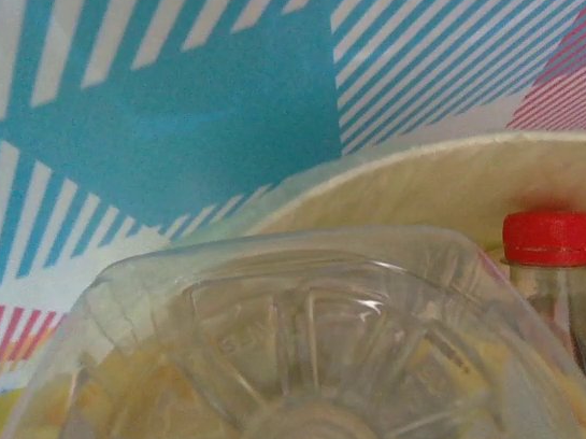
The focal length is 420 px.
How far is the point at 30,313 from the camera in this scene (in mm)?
224

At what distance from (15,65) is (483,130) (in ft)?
0.616

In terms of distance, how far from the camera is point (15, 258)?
6.58 inches

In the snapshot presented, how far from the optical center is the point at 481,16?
0.121 metres

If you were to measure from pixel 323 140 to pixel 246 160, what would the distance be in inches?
1.16

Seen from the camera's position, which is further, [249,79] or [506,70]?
[506,70]

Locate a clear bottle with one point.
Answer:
[291,380]

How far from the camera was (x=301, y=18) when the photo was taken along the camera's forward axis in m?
0.100

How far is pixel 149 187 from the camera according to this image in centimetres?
15.0

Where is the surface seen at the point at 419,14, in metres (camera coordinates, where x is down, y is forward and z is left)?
(-0.056, 0.112, -0.035)

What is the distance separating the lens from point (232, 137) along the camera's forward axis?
137 mm

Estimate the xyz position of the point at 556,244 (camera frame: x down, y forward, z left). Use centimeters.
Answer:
(0.9, 14.7, -9.4)

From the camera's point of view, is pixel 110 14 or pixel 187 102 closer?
pixel 110 14

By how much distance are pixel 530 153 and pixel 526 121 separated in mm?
101

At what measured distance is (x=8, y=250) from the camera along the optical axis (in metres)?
0.159

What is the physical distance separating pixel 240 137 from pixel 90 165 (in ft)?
0.151

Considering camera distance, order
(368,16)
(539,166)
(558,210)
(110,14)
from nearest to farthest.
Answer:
1. (110,14)
2. (368,16)
3. (539,166)
4. (558,210)

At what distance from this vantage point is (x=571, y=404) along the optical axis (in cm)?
6.8
